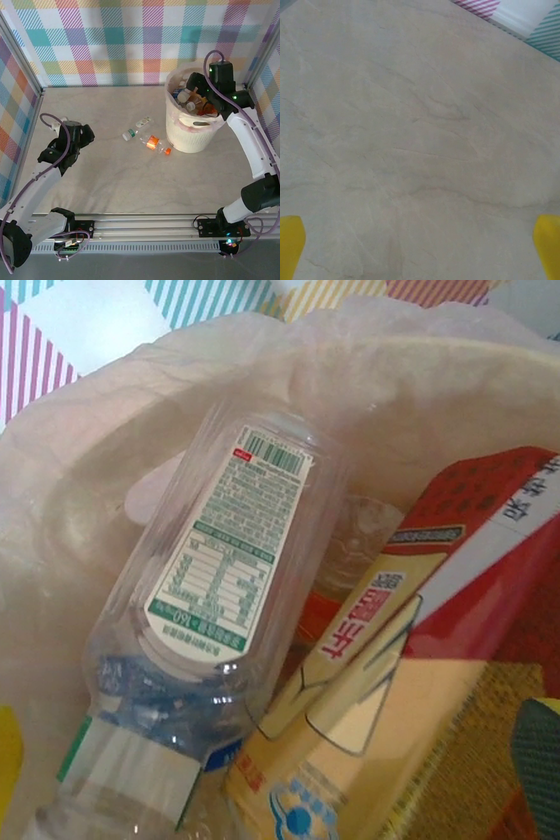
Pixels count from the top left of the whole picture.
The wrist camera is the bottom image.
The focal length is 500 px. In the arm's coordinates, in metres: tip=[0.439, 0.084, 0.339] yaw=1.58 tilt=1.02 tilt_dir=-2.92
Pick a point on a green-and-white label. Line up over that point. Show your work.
Green-and-white label: pixel (233, 552)
Going straight down, the gripper lands at: (318, 753)
Error right in the picture ~ -0.018 m
Error up in the picture ~ 0.056 m
Picture right, in the arm's axes = (cos(yaw), sin(yaw)) = (cos(1.58), sin(1.58)) = (-0.009, 1.000)
Picture up, in the arm's axes = (-sin(yaw), cos(yaw)) = (-1.000, -0.009)
Move = error right * picture right + error up * picture up = -0.018 * (-0.009, 1.000) + 0.056 * (-1.000, -0.009) = (-0.056, -0.019) m
Goal = tip + move = (0.439, 0.084) + (-0.056, -0.019) = (0.383, 0.065) m
Length of the move = sqrt((-0.056)**2 + (-0.019)**2) = 0.059 m
Lined up to begin with (within 0.02 m)? 0.059 >= 0.02, so no
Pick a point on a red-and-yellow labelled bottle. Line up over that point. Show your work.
Red-and-yellow labelled bottle: pixel (466, 653)
Going straight down, the gripper lands at: (318, 753)
Error right in the picture ~ 0.040 m
Error up in the picture ~ 0.023 m
Picture right, in the arm's axes = (cos(yaw), sin(yaw)) = (cos(1.58), sin(1.58)) = (-0.009, 1.000)
Picture up, in the arm's axes = (-sin(yaw), cos(yaw)) = (-1.000, -0.009)
Move = error right * picture right + error up * picture up = 0.040 * (-0.009, 1.000) + 0.023 * (-1.000, -0.009) = (-0.023, 0.040) m
Goal = tip + move = (0.439, 0.084) + (-0.023, 0.040) = (0.416, 0.124) m
Length of the move = sqrt((-0.023)**2 + 0.040**2) = 0.046 m
Lined up to begin with (within 0.02 m)? 0.046 >= 0.02, so no
